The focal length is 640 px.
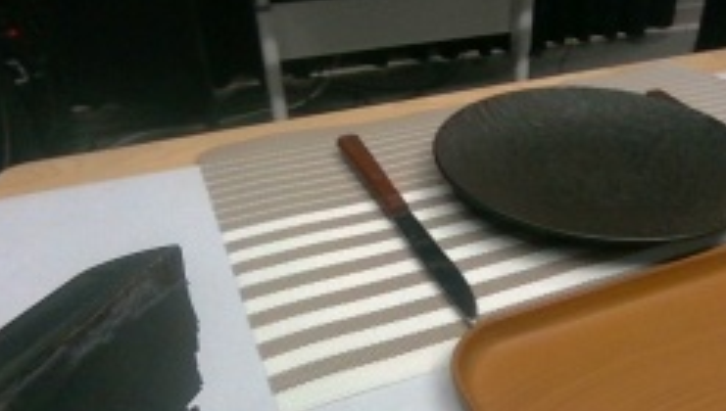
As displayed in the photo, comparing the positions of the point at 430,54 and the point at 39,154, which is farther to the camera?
the point at 430,54

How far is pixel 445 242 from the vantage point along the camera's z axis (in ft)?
1.181

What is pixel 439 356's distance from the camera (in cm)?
28.3

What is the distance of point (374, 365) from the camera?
282 millimetres

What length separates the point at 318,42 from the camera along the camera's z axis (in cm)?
184.4

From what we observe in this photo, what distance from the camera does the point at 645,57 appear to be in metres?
2.367

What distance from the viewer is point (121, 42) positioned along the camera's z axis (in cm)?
178.6

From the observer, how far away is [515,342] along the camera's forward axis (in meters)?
0.282

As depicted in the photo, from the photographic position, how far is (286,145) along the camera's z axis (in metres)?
0.485

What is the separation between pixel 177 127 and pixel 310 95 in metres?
0.436

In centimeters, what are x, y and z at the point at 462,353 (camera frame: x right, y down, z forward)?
(4.3, 6.3, 26.7)

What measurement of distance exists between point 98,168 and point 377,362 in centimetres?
31.8

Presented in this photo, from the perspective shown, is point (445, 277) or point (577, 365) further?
point (445, 277)

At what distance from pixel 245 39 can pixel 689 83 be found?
183.6 centimetres

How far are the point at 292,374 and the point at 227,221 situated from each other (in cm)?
13.9

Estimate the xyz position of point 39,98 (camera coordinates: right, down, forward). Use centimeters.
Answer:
(-80.4, -26.6, 174.3)

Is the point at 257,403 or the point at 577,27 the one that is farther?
the point at 577,27
